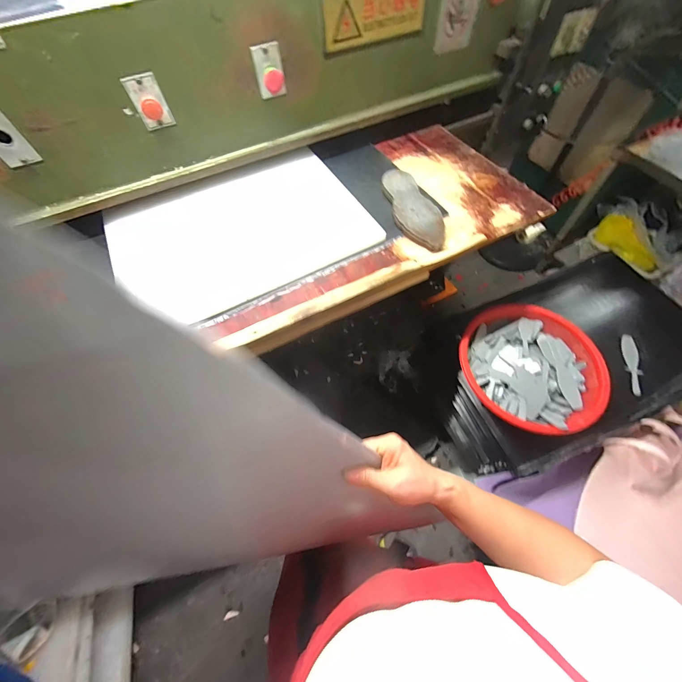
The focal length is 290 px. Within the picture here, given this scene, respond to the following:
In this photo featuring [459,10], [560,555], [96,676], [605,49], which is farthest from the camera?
[605,49]

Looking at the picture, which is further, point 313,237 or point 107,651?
point 107,651

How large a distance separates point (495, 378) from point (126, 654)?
142.8 cm

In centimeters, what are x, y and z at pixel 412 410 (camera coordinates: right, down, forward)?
(34.8, 33.7, 141.4)

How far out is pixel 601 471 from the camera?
93.2cm

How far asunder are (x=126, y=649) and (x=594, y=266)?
2.145 m

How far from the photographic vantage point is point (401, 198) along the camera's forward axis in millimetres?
717

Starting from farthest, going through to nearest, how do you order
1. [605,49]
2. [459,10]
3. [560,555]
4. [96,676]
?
1. [605,49]
2. [96,676]
3. [459,10]
4. [560,555]

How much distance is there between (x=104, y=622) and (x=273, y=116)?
5.061 ft

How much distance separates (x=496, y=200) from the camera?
2.445ft

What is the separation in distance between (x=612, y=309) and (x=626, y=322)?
0.203 ft

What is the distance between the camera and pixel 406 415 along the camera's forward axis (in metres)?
1.408

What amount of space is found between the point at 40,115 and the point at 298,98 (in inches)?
20.41

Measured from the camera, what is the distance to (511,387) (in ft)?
2.725

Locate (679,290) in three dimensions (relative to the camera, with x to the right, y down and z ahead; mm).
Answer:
(1466, -218, 1265)

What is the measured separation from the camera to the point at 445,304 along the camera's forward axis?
166.2cm

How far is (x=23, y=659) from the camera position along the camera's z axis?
2.503 feet

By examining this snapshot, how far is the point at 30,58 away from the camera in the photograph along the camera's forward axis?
0.495 meters

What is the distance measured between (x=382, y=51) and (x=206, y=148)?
500mm

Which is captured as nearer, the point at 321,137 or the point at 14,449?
the point at 14,449

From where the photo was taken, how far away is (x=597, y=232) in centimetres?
136.3

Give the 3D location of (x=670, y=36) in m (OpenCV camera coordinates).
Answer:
(0.891, -0.822, 0.789)
